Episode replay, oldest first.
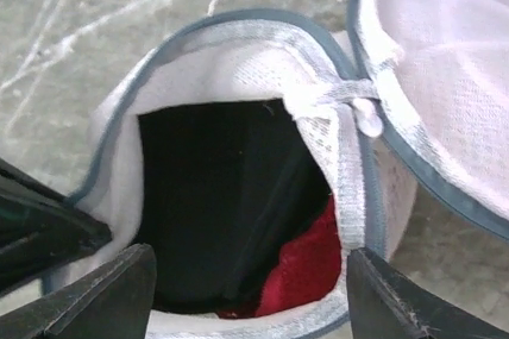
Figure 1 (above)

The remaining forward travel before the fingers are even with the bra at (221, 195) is 73 millimetres.
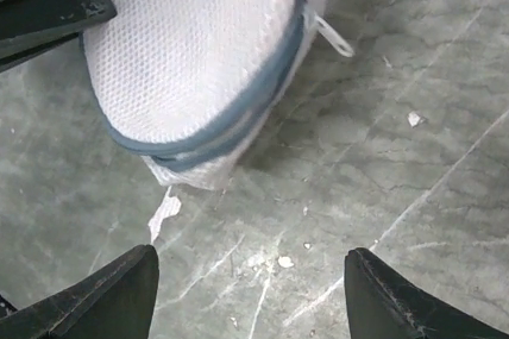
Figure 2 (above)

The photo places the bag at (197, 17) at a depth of 253 millimetres.
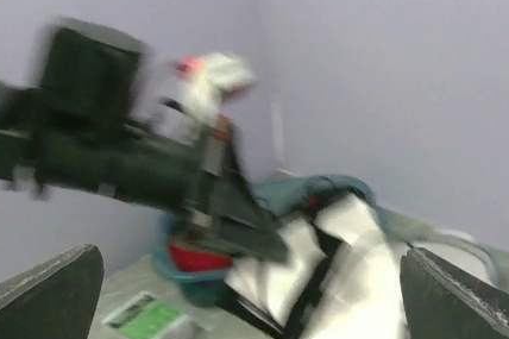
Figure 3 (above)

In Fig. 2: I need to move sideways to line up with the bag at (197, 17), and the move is 31 millimetres to the left.
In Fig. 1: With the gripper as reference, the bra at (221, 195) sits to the left.
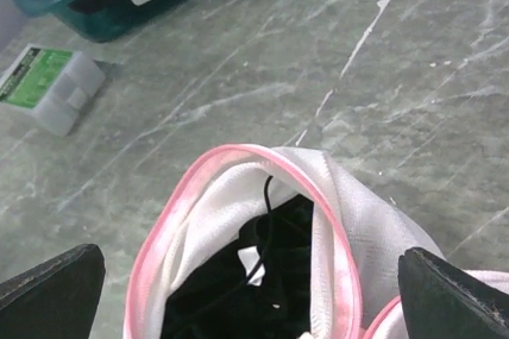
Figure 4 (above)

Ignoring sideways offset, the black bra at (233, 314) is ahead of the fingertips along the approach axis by 58 millimetres.
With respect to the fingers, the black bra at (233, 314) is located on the left.
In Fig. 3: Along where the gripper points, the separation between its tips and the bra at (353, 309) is 107 millimetres.
